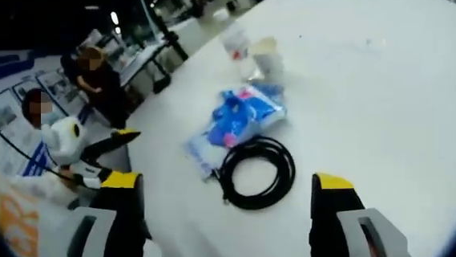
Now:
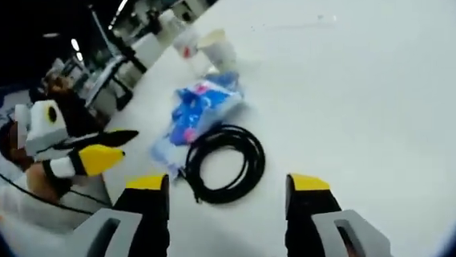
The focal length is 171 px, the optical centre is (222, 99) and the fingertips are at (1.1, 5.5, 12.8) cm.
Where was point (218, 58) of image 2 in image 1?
[266, 67]
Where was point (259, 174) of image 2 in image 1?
[288, 187]
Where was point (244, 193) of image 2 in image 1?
[271, 204]
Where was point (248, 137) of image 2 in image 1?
[284, 154]
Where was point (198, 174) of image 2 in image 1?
[230, 178]
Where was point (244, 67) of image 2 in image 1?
[288, 79]
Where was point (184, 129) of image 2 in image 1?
[225, 133]
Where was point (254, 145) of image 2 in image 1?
[287, 161]
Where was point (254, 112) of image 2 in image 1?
[294, 128]
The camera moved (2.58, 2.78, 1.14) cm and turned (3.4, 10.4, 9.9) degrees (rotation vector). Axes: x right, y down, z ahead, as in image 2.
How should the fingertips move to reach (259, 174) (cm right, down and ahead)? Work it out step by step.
Same point in image 1: (288, 187)
Lens distortion: too large to triangulate
Depth by eye ≈ 17.9 cm
Right of the camera ≈ 4.2 cm
Down from the camera ≈ 8.6 cm
Offset = (right, down, depth) − fingertips = (4.2, 8.6, 17.9) − (1.1, 5.5, 12.8) = (3.1, 3.1, 5.1) cm
Is that point where the fingertips would close? no
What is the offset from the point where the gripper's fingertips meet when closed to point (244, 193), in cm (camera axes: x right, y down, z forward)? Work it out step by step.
Same point in image 1: (271, 204)
Lens distortion: too large to triangulate
Depth by eye ≈ 17.2 cm
Right of the camera ≈ 2.4 cm
Down from the camera ≈ 10.7 cm
Offset = (right, down, depth) − fingertips = (2.4, 10.7, 17.2) − (1.1, 5.5, 12.8) = (1.3, 5.2, 4.4) cm
Is that point where the fingertips would close? no
